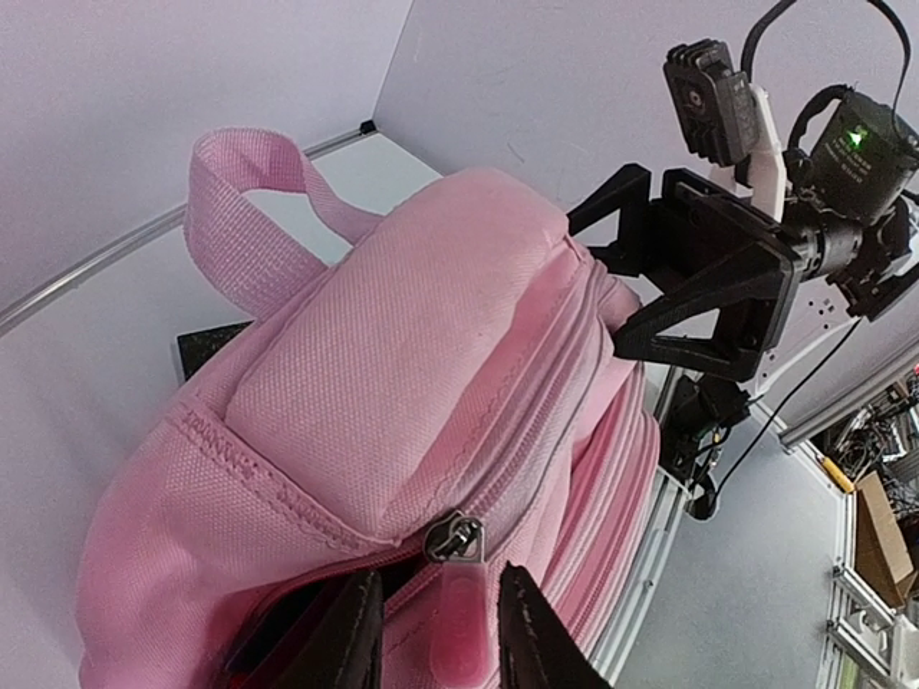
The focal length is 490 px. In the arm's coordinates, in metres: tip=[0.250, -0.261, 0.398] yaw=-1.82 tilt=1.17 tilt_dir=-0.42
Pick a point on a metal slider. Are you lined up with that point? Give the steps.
Metal slider: at (453, 537)
Going straight down, the gripper lands at: (446, 583)
Error right in the picture ≈ 0.001 m
Error up in the picture ≈ 0.011 m
Picture right, in the arm's axes = (cos(yaw), sin(yaw)) = (cos(-1.82), sin(-1.82)) = (-0.247, -0.969)
Picture up, in the arm's axes = (-sin(yaw), cos(yaw)) = (0.969, -0.247)
Move = error right × picture right + error up × picture up = 0.001 × (-0.247, -0.969) + 0.011 × (0.969, -0.247) = (0.010, -0.004) m
New position = tip + move = (0.250, -0.261) + (0.010, -0.004) = (0.260, -0.265) m
Distance to move = √(0.010² + (-0.004)²) = 0.011 m
Lined up (within 0.02 m)? 0.011 < 0.02, so yes
